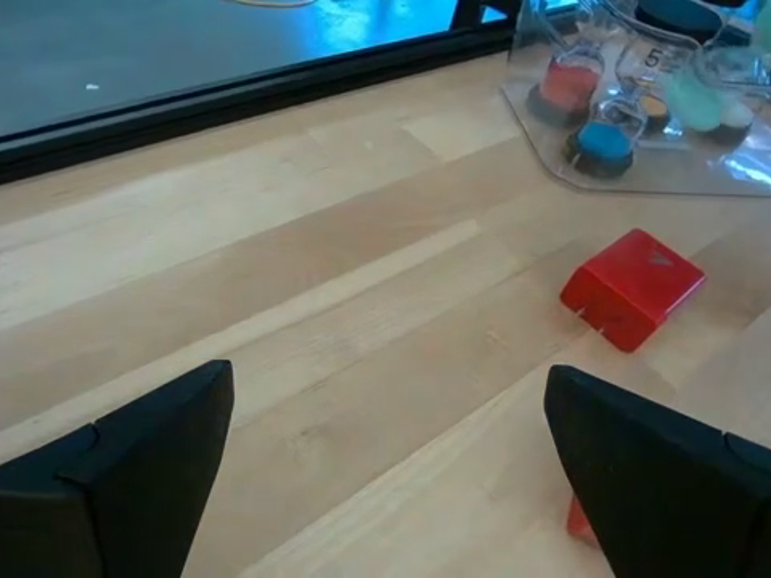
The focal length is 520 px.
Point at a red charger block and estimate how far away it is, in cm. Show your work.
Pixel: (632, 283)
Opposite edges: (599, 253), (665, 318)
Apparent span = sqrt((665 - 599)^2 + (318 - 253)^2) = 93 px
Actual span: about 4.4 cm
Depth = focal length * actual span / apparent span = 520 * 4.4 / 93 = 24.6 cm
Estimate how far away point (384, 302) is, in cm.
26.3
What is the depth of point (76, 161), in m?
0.299
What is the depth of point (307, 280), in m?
0.266
